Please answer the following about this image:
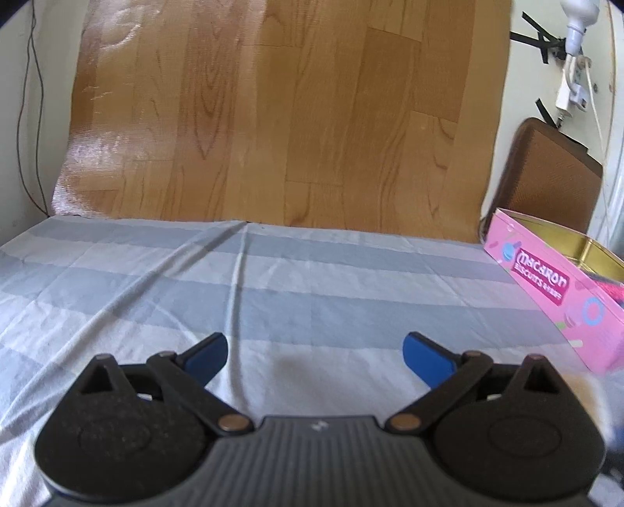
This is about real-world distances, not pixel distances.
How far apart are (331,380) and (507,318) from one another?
7.78 inches

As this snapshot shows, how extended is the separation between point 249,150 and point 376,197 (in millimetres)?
207

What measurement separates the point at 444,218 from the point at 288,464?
1.623 ft

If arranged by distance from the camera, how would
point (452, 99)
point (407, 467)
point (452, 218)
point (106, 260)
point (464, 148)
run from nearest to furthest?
point (407, 467), point (106, 260), point (452, 99), point (464, 148), point (452, 218)

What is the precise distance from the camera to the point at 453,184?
445mm

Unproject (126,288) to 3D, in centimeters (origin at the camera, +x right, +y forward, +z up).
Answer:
(-16.3, 20.5, -1.7)

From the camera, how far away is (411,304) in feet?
0.81

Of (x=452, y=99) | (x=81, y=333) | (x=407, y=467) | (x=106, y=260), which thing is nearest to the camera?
(x=407, y=467)

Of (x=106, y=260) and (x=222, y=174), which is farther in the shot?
(x=222, y=174)

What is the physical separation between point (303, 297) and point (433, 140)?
34.5 cm

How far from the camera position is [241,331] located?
7.52 inches

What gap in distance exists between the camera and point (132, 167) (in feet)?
1.18

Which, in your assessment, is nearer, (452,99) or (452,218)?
(452,99)

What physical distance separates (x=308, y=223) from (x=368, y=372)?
28.1cm

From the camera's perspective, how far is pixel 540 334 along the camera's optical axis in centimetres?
22.4

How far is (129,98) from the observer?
323mm

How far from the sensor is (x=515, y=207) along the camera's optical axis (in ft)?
1.48

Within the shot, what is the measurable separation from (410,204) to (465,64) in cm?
26.3

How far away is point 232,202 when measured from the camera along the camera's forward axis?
1.305 ft

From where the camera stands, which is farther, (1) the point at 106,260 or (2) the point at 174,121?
(2) the point at 174,121

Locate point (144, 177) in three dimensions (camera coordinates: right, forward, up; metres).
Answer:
(-0.264, 0.366, 0.137)

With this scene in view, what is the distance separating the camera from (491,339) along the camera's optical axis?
0.21 m

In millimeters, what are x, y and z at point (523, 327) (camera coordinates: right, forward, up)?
(203, 233, -59)
